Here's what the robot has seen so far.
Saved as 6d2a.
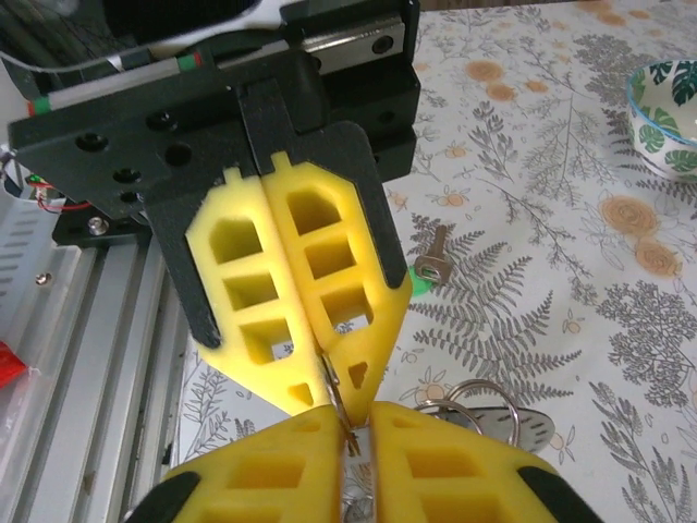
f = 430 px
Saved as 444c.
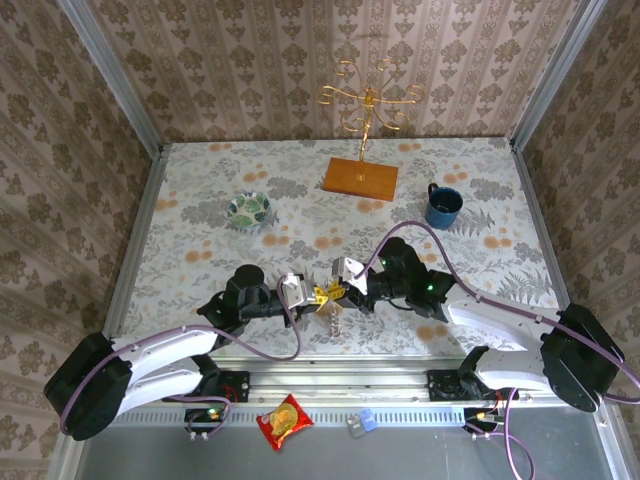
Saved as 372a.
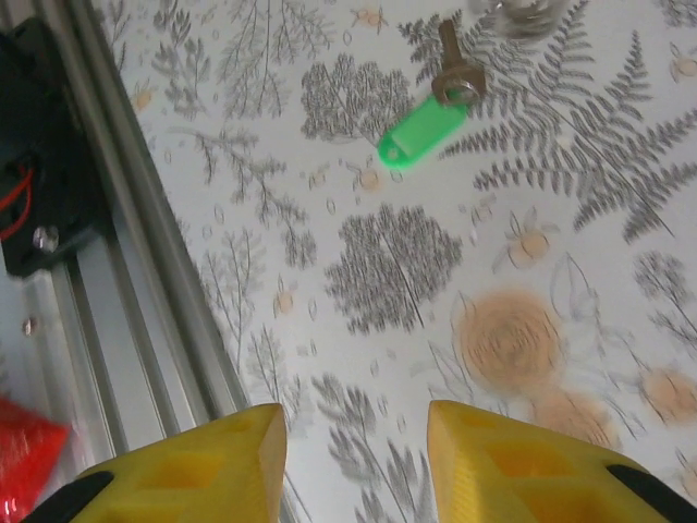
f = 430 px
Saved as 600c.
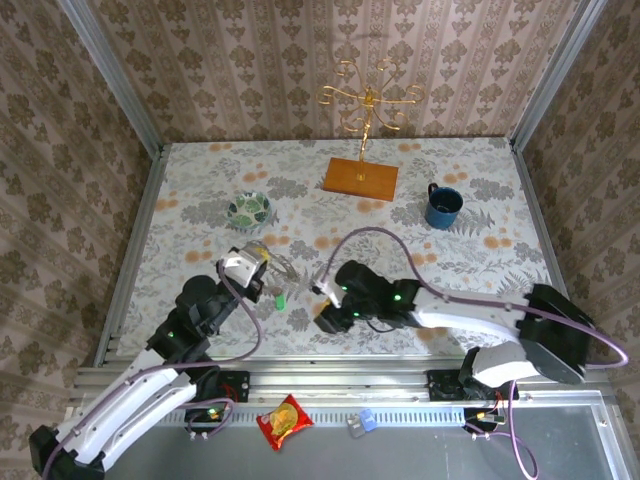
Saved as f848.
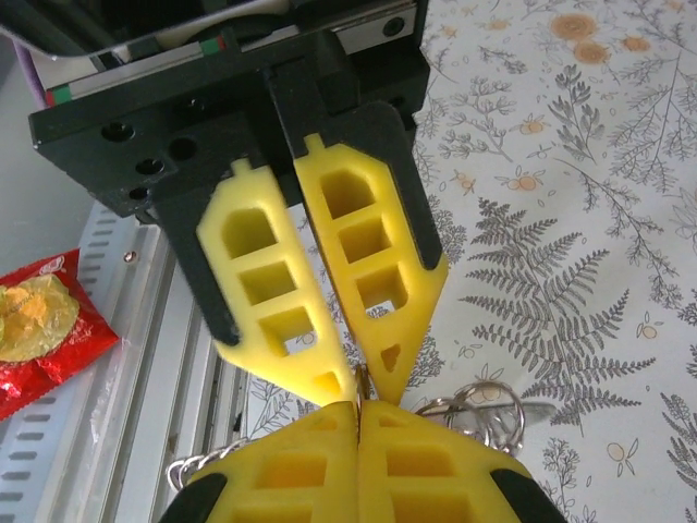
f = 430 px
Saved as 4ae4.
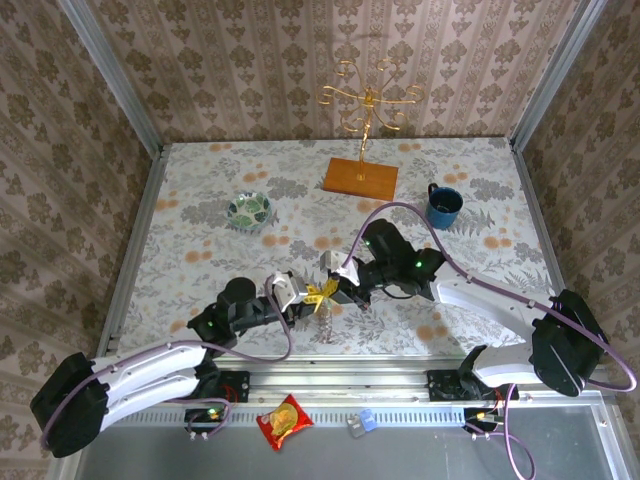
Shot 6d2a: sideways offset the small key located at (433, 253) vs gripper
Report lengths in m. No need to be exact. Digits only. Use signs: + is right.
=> 0.06
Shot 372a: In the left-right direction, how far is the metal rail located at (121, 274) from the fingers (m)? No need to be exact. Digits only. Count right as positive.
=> -0.13
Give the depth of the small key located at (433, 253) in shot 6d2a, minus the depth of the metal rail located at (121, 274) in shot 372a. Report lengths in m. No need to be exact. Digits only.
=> 0.06
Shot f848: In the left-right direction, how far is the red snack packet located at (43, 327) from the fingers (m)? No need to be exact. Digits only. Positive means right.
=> -0.20
